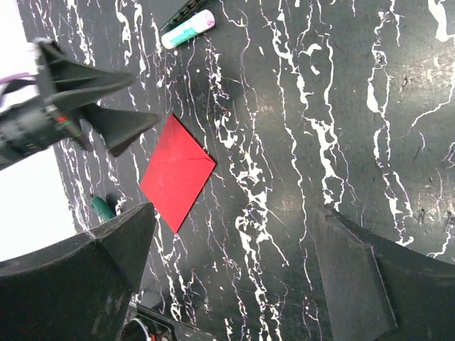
forward reach from the gripper tips to the glue stick ... 28.8 cm.
required lateral move for the glue stick ... Left.
the dark red paper envelope along-axis offset from the jaw tips ... 22.3 cm.
